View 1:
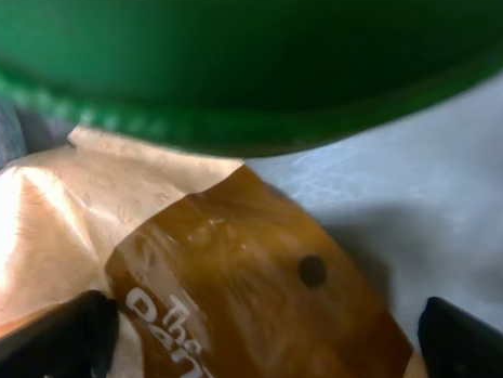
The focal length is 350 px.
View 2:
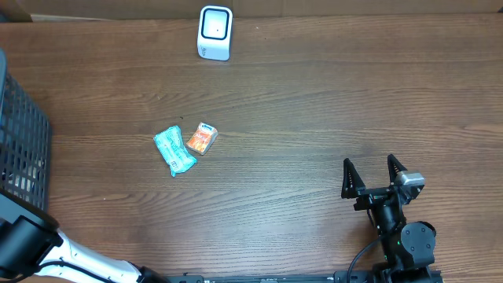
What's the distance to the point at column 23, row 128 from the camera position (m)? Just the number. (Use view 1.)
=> 0.103
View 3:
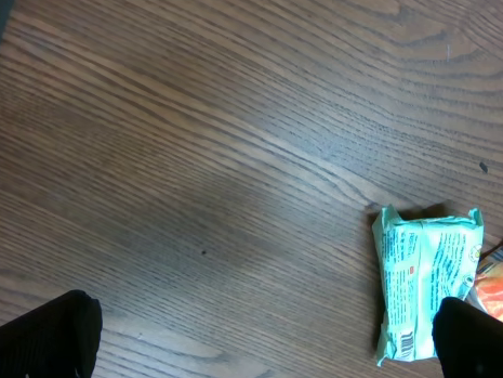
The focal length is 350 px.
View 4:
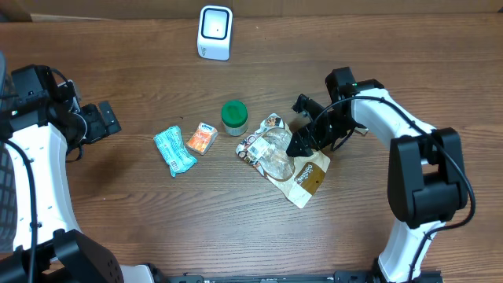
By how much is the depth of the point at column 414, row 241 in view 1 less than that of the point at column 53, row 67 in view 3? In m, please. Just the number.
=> 0.131
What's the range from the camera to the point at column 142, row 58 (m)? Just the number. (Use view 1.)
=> 0.102
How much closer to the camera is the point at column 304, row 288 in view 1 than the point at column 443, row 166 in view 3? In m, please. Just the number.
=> 0.175
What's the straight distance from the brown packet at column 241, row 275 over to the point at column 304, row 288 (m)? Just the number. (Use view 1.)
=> 0.016
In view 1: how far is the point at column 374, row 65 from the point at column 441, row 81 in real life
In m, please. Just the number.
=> 0.021
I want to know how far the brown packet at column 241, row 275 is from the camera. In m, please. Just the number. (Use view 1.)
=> 0.082
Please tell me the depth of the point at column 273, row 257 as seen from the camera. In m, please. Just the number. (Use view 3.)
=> 0.260
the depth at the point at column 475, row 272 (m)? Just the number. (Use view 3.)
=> 0.239
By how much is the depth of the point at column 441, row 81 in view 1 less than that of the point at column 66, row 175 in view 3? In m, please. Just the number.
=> 0.144
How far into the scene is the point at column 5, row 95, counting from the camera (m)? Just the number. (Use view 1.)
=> 0.100
